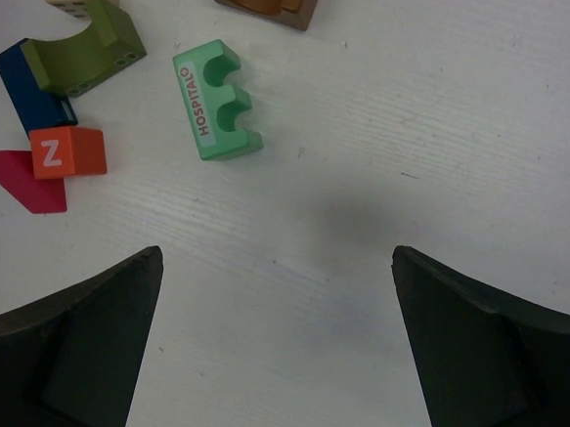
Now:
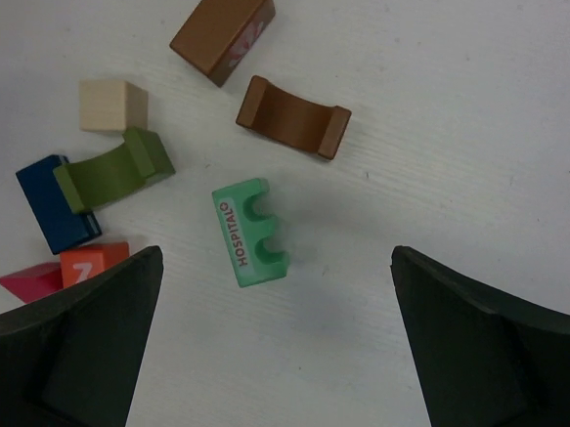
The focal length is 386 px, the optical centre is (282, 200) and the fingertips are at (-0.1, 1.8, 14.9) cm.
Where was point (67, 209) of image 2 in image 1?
[36, 87]
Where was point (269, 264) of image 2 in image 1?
[231, 132]
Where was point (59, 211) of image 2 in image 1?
[33, 95]
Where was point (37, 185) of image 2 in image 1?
[11, 68]
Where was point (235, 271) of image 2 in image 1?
[196, 141]
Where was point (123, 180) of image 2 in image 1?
[92, 61]
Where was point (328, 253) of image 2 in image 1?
[306, 132]
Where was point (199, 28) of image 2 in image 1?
out of view
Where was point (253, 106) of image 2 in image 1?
out of view
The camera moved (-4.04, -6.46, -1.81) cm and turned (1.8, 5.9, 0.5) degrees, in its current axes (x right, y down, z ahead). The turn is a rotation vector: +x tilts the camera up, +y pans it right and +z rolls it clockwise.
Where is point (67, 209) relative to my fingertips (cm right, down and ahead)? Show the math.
Match in image 1: (36, 87)
Lens distortion: small
With the camera's turn undone = (36, 87) rotated by (-1.8, -5.9, -0.5) degrees = (-22, 95)
Parallax in y = 95 − 209 = -114 px
Pixels from centre = 95 − 200 = -105 px
Depth = (focal length × move down − pixels from centre × move ahead) / parallax = (386 × (-6.46) − (-105) × (-1.81)) / (-114) = (-2493.56 − 190.05) / (-114) = -2683.61 / (-114) = 23.5 cm
Right of the camera = (x − centre x) × depth / focal length = (67 − 282) × 23.5 / 386 = -13.1 cm
Down from the camera = (y − centre y) × depth / focal length = (209 − 200) × 23.5 / 386 = 0.5 cm
From the fingertips = (right, down, depth) − fingertips = (-13.1, 0.5, 23.5) − (-0.1, 1.8, 14.9) = (-13.0, -1.3, 8.6) cm
Would the fingertips close on that exact spot? no
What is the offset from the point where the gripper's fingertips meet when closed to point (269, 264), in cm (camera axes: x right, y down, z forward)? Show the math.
Match in image 1: (231, 132)
Lens distortion: small
With the camera's turn undone = (231, 132) rotated by (-1.8, -5.9, -0.5) degrees = (190, 144)
Parallax in y = 144 − 264 = -120 px
Pixels from centre = 144 − 200 = -56 px
Depth = (focal length × move down − pixels from centre × move ahead) / parallax = (386 × (-6.46) − (-56) × (-1.81)) / (-120) = (-2493.56 − 101.36) / (-120) = -2594.92 / (-120) = 21.6 cm
Right of the camera = (x − centre x) × depth / focal length = (269 − 282) × 21.6 / 386 = -0.7 cm
Down from the camera = (y − centre y) × depth / focal length = (264 − 200) × 21.6 / 386 = 3.6 cm
From the fingertips = (right, down, depth) − fingertips = (-0.7, 3.6, 21.6) − (-0.1, 1.8, 14.9) = (-0.6, 1.8, 6.7) cm
Would the fingertips close on that exact spot? no
